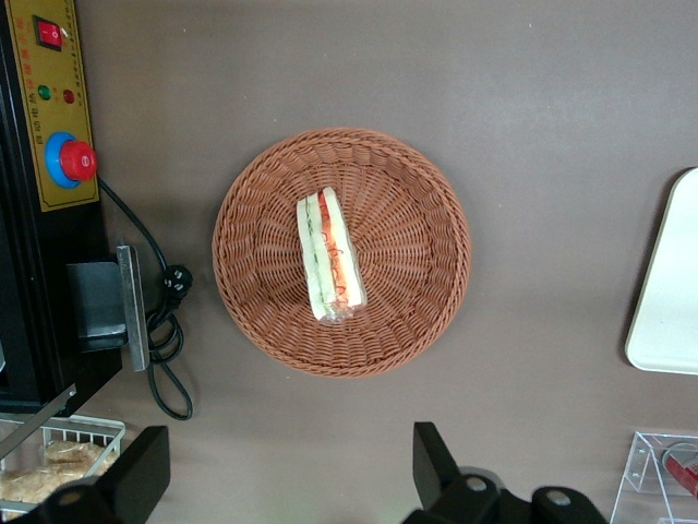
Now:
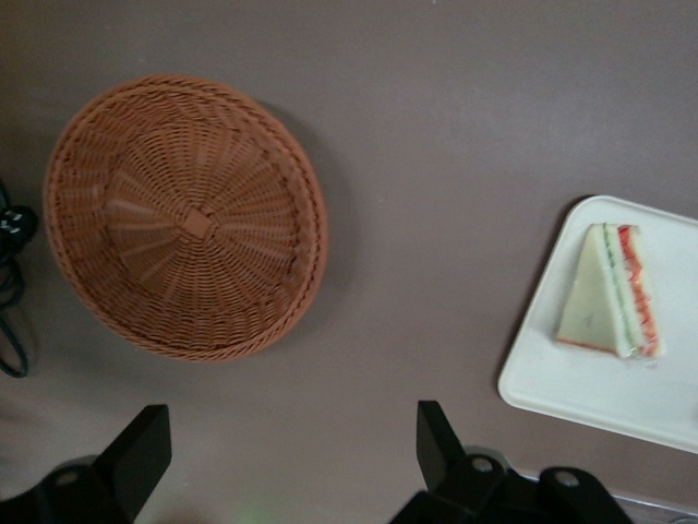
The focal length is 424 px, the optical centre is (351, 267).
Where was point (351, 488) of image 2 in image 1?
[498, 472]
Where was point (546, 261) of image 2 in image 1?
[656, 233]
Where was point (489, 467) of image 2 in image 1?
on the gripper
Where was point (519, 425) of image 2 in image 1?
[649, 387]
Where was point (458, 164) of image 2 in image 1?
[566, 161]
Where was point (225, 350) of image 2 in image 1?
[384, 363]
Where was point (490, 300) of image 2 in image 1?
[608, 277]
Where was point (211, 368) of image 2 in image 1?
[358, 383]
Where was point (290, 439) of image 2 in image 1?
hidden
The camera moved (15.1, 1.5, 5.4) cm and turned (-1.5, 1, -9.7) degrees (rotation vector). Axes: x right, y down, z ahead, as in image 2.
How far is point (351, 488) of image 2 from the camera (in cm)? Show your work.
In image 1: (498, 472)
Lens distortion: small
Without the rotation = (498, 472) rotated by (1.5, -1, 9.7) degrees = (453, 478)
Disparity in x = 453 - 351 = 102 px
Pixels from centre = 453 - 351 = 102 px
Depth = (focal length · move right - pixels from centre · move ahead) / disparity = (424 · 15.1 - 102 · 5.4) / 102 = (6402.4 - 550.8) / 102 = 5851.6 / 102 = 57.4 cm
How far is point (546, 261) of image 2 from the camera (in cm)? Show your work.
In image 1: (656, 233)
Lens distortion: small
Without the rotation = (656, 233) rotated by (1.5, -1, 9.7) degrees = (647, 273)
Disparity in x = 647 - 546 = 101 px
Pixels from centre = 647 - 351 = 296 px
Depth = (focal length · move right - pixels from centre · move ahead) / disparity = (424 · 15.1 - 296 · 5.4) / 101 = (6402.4 - 1598.4) / 101 = 4804 / 101 = 47.6 cm
